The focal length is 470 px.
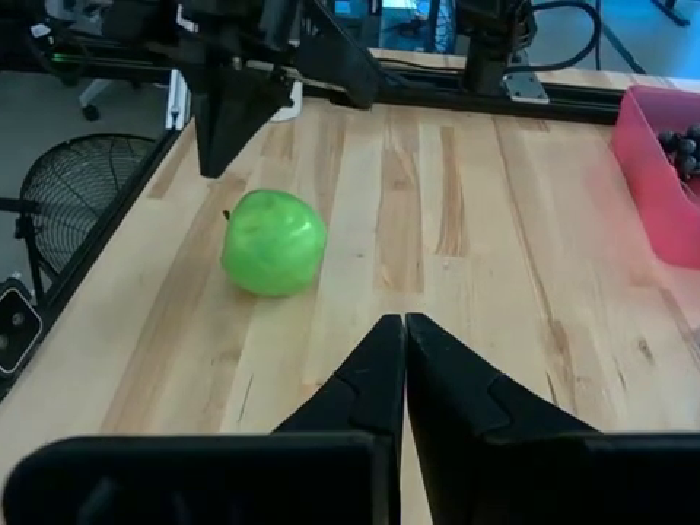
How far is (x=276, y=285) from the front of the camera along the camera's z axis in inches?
13.75

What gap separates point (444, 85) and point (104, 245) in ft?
1.52

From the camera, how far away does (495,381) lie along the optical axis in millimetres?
72

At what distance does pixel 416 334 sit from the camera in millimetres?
92

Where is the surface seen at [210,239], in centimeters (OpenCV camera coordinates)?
(-12.2, -2.0, 42.3)

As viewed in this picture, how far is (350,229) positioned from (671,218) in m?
0.29

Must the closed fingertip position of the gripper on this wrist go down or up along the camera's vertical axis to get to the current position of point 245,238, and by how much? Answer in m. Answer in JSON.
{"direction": "up", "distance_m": 0.035}

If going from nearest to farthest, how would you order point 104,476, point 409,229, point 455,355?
point 104,476 < point 455,355 < point 409,229

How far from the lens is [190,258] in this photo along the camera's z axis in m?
0.41

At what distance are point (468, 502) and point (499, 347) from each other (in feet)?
1.01

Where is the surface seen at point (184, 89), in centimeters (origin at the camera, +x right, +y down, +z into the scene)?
(-19.3, -20.2, 56.0)

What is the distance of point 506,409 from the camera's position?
0.06 metres

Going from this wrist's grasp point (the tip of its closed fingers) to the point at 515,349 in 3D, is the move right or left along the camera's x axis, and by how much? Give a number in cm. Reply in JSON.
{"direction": "right", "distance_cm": 11.0}

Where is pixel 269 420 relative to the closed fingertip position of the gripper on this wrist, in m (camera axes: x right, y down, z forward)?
(-0.066, 0.084, 0.198)

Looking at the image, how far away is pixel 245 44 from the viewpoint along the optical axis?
0.30 metres

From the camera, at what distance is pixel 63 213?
1095 mm

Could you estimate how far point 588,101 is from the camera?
0.62m

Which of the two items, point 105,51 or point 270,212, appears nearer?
point 270,212

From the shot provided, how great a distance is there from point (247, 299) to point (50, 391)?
141 mm

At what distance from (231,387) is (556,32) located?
11.424 ft

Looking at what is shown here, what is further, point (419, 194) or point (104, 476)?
point (419, 194)

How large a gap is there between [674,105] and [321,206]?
44.2 centimetres

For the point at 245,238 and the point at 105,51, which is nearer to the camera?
the point at 245,238

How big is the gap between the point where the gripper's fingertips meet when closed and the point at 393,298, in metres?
0.28

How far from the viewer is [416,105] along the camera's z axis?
62.5 centimetres

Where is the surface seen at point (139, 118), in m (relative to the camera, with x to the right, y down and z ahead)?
(-0.959, -0.655, 2.189)

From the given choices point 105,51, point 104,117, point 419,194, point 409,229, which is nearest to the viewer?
point 409,229
